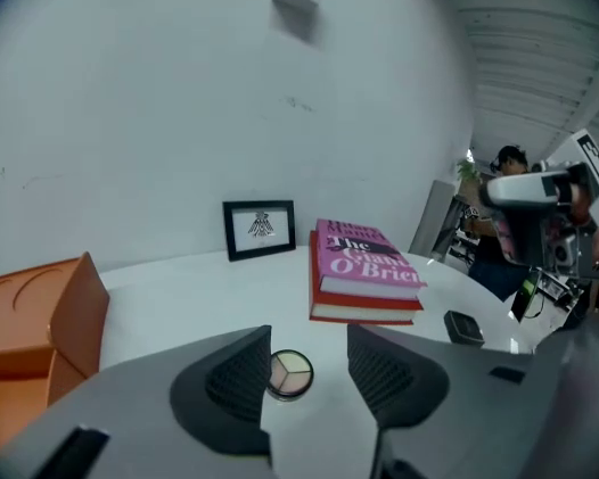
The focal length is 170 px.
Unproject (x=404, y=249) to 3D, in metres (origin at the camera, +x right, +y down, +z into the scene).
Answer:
(0.653, 0.061, 0.966)

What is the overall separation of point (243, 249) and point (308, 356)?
0.230 m

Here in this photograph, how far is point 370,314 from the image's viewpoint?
223 millimetres

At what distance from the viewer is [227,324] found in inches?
7.86

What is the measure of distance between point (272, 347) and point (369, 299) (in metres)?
0.143

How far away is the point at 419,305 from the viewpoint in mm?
224

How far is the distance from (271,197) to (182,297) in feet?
0.837

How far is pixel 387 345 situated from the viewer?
0.193ft

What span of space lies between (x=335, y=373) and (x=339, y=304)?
0.086m

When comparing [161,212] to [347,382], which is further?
[161,212]

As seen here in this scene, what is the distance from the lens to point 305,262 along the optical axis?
1.189ft

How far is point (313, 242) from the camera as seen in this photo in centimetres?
37.5

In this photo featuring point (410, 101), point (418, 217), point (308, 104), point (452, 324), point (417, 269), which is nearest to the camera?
point (452, 324)

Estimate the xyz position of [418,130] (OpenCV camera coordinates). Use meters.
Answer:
(0.486, -0.455, 0.556)

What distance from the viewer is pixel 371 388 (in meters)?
0.062

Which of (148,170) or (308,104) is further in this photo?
(308,104)

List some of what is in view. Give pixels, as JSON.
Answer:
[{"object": "compact", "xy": [290, 374]}]

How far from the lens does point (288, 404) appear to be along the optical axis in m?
0.126
